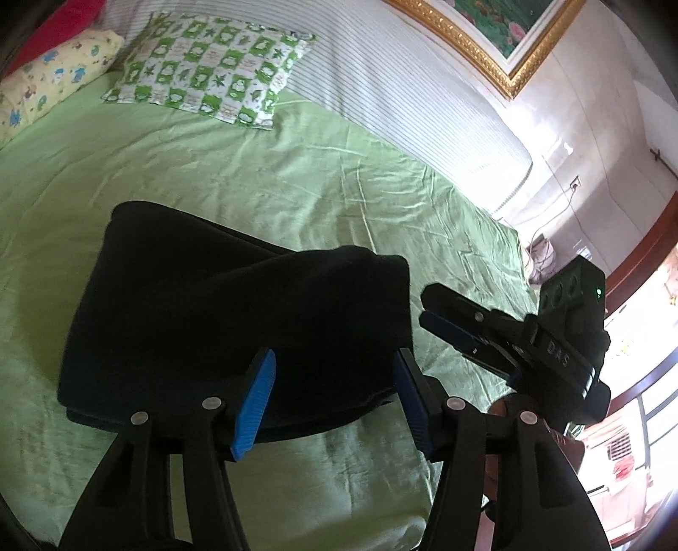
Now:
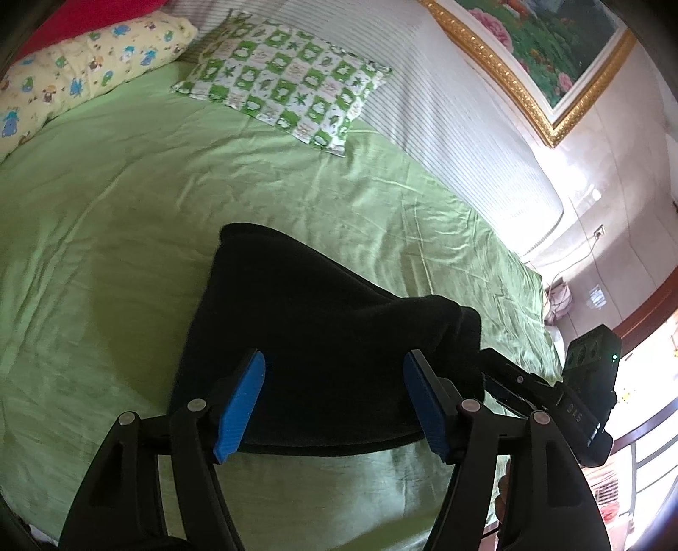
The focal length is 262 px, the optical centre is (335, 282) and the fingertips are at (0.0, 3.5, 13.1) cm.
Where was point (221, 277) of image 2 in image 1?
[103, 259]
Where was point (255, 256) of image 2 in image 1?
[131, 232]
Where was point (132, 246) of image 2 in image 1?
[49, 249]
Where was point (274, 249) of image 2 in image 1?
[148, 222]
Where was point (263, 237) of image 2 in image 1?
[141, 213]
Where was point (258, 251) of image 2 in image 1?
[134, 227]
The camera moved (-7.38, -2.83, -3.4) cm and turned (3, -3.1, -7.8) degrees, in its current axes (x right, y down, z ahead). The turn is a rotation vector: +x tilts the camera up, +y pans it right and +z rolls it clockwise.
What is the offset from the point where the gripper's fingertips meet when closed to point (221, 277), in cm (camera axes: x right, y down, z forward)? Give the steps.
In image 1: (103, 259)
Lens distortion: too large to triangulate
Estimated depth ≈ 17.4 cm
Right of the camera ≈ -8.1 cm
Down from the camera ≈ -0.4 cm
From the fingertips = (right, down, depth) − fingertips = (-8.1, -0.4, 17.4) − (0.0, 3.5, 13.1) = (-8.1, -3.9, 4.3) cm
Would closing now pinch that exact spot? no
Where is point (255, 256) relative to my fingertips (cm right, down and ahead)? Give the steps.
In image 1: (131, 232)
Lens distortion: too large to triangulate
Estimated depth ≈ 18.6 cm
Right of the camera ≈ -5.9 cm
Down from the camera ≈ -2.0 cm
From the fingertips = (right, down, depth) − fingertips = (-5.9, -2.0, 18.6) − (0.0, 3.5, 13.1) = (-5.9, -5.5, 5.5) cm
Would closing now pinch that exact spot? no
